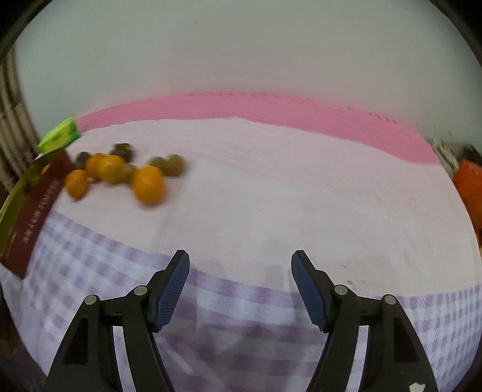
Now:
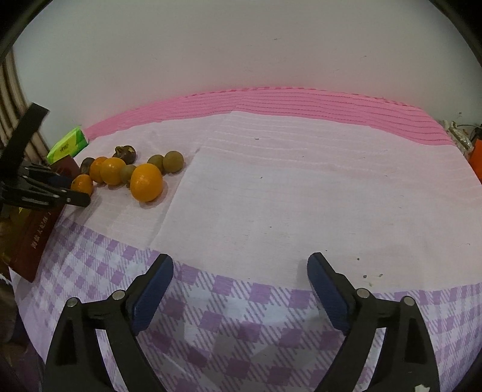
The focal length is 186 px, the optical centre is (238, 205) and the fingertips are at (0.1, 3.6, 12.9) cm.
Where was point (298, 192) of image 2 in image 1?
[295, 204]
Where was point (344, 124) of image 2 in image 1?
[338, 139]
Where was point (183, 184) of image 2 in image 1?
[184, 189]
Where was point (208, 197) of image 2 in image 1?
[210, 204]
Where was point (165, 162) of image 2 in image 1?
[165, 165]
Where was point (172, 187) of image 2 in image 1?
[173, 190]
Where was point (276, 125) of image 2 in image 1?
[274, 136]
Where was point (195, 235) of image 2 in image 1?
[198, 240]
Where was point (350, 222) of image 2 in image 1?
[339, 234]
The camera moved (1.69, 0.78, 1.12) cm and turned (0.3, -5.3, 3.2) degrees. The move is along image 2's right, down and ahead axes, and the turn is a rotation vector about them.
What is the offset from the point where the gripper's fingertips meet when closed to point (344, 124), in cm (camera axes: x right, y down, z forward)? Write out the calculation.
Match in image 1: (338, 139)
Lens distortion: too large to triangulate
Depth ≈ 22.6 cm
Right of the camera ≈ 15.9 cm
Down from the camera ≈ -12.0 cm
Offset = (right, down, depth) − fingertips = (15.9, -12.0, 22.6) − (0.1, 3.6, 12.9) = (15.8, -15.6, 9.7) cm
Between the fingers? no
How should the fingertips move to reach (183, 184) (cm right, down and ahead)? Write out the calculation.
Match in image 1: (184, 189)
Lens distortion: too large to triangulate
Depth ≈ 18.2 cm
Right of the camera ≈ -5.6 cm
Down from the camera ≈ -2.1 cm
Offset = (right, down, depth) − fingertips = (-5.6, -2.1, 18.2) − (0.1, 3.6, 12.9) = (-5.7, -5.7, 5.3) cm
Between the fingers? no
